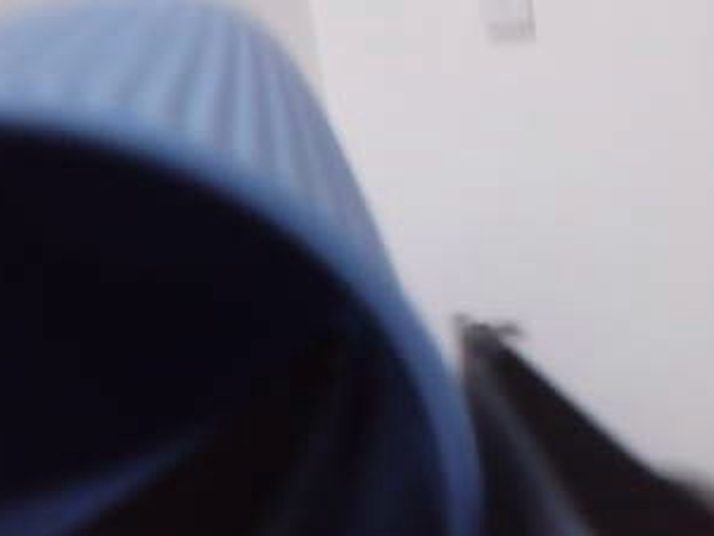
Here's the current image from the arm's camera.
What distance is the surface at (x=700, y=518) from the camera at, in millimeters? Digits only.
89
I'm trying to figure out if the surface at (x=482, y=20) or the surface at (x=463, y=240) is closer to the camera. Which?
surface at (x=482, y=20)
Tell me the distance from the viewpoint to the surface at (x=39, y=283). Measure in millimeters. Digits only.
179
Out of the surface at (x=423, y=117) and the surface at (x=347, y=492), which is closer in?
surface at (x=347, y=492)
how far away is the surface at (x=39, y=283) from the surface at (x=423, y=117)
Measure in millimeters. Digits only.
1051
Now find how far the surface at (x=380, y=24) is from the surface at (x=347, y=492). Measure in millimeters. Digits only.
1142
